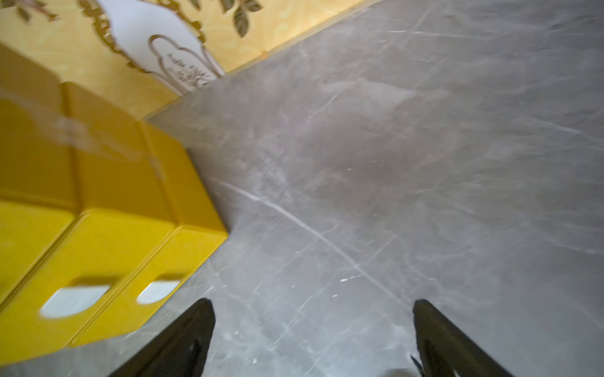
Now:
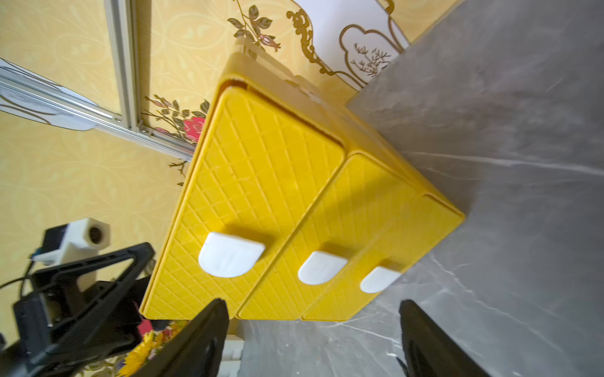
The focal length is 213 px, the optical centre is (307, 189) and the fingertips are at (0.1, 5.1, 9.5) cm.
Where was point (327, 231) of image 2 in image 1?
[77, 268]
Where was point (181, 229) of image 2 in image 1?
out of view
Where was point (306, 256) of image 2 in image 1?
[49, 295]
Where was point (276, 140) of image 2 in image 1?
out of view
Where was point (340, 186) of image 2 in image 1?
[81, 234]
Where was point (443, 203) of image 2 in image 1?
[202, 230]
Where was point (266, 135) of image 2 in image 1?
out of view
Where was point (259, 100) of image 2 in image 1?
out of view
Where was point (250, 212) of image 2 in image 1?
out of view
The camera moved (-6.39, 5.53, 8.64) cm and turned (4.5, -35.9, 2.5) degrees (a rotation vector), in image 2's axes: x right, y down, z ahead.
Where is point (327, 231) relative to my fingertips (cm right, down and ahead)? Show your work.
Match in image 1: (77, 268)
Lens distortion: small
With the camera's turn undone = (77, 268) rotated by (-4.5, 35.9, -2.5) degrees = (265, 265)
Parallax in x = 265 − 327 = -62 px
Pixels from centre = 265 − 307 = -42 px
Depth = (focal length × move right − pixels from centre × move ahead) / parallax = (213 × (-6.39) − (-42) × 8.64) / (-62) = (-1361.07 − (-362.88)) / (-62) = -998.19 / (-62) = 16.1 cm
Right of the camera ≈ 1.5 cm
Down from the camera ≈ 3.0 cm
From the fingertips = (right, down, depth) − fingertips = (1.5, 3.0, 16.1) − (0.1, 5.1, 9.5) = (1.4, -2.1, 6.6) cm
If I closed now, would that point be between the fingertips? no
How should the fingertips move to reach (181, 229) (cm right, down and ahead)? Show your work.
Match in image 1: out of view, so can't triangulate
Depth ≈ 13.5 cm
Right of the camera ≈ -8.1 cm
Down from the camera ≈ 2.4 cm
From the fingertips = (right, down, depth) − fingertips = (-8.1, 2.4, 13.5) − (0.1, 5.1, 9.5) = (-8.2, -2.7, 4.0) cm
If I closed now, would that point be between the fingertips? no
